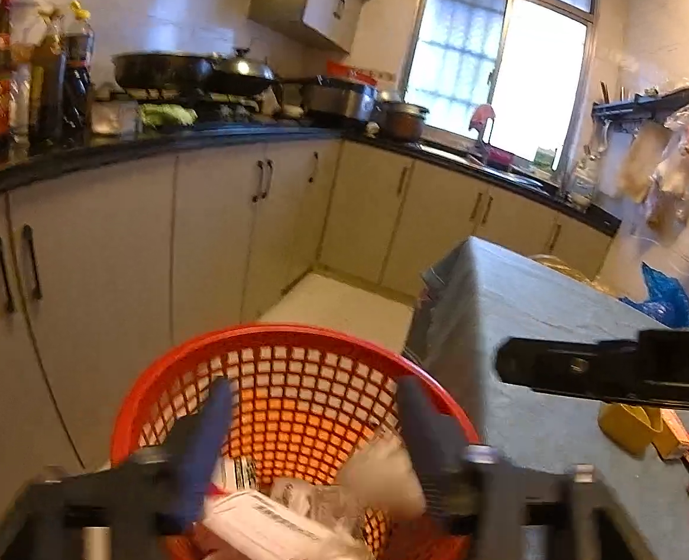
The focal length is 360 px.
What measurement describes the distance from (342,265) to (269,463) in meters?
1.694

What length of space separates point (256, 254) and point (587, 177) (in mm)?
1864

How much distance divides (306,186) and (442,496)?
1451 mm

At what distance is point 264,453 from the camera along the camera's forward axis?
0.897ft

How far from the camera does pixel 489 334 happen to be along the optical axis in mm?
345

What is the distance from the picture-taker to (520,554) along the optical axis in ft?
0.150

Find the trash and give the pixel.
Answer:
(282, 537)

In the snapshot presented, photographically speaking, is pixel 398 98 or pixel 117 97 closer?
pixel 117 97

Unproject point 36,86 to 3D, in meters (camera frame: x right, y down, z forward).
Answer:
(-0.491, -0.324, 0.366)

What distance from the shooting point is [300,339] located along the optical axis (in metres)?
0.269

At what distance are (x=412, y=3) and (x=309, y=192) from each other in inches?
59.76

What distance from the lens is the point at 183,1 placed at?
98.2cm

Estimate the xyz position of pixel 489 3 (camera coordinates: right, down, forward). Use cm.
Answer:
(99.5, -180.3, 172.8)

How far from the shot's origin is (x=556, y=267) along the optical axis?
1.077 meters

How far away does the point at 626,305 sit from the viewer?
60.4 centimetres

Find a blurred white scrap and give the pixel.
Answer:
(386, 473)

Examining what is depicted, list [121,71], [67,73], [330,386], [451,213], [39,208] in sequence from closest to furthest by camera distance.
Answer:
[330,386] → [39,208] → [67,73] → [121,71] → [451,213]

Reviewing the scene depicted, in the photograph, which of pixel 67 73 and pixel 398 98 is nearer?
pixel 67 73

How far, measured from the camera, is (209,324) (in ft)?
3.524

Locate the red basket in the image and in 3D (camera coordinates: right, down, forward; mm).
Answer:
(293,344), at (-38, 49, 269)
